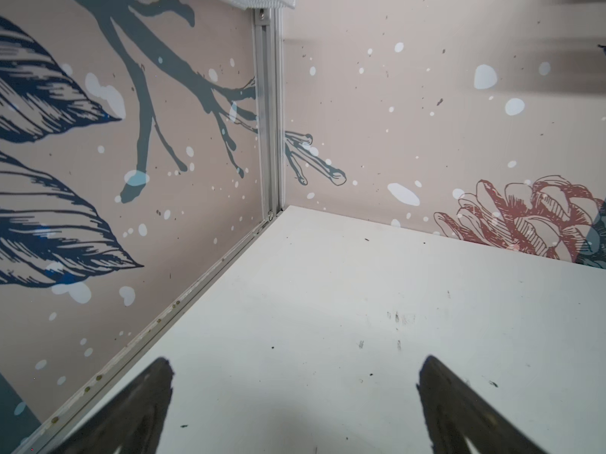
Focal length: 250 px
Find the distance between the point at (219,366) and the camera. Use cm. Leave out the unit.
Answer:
25.1
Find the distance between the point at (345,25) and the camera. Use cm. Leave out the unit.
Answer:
42.1
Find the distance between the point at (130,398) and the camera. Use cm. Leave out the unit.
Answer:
7.2
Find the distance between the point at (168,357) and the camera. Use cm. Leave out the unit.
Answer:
25.6
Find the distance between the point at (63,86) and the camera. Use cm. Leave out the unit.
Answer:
21.2
